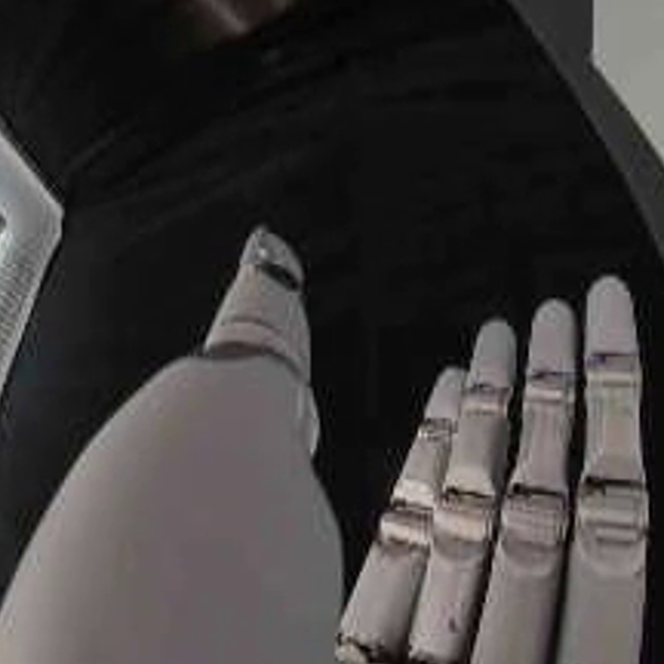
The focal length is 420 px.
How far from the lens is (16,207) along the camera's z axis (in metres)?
1.383

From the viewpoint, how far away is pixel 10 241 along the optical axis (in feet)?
4.412

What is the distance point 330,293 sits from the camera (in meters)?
0.794

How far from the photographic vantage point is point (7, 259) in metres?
1.328

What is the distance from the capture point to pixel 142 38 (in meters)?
1.134

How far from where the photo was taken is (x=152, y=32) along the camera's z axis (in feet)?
3.675

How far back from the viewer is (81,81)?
1.216 metres

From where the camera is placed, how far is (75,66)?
1166 mm
